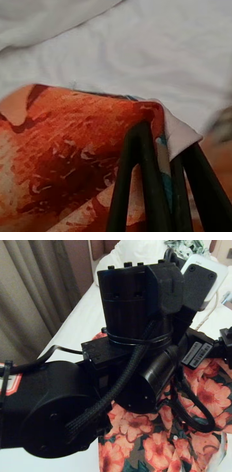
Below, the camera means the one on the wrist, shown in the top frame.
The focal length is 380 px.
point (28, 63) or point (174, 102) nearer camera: point (174, 102)
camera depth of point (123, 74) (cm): 73.1
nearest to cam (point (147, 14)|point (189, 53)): point (189, 53)
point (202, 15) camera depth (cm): 79.6
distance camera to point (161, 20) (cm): 82.4
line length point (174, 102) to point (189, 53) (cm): 12.6
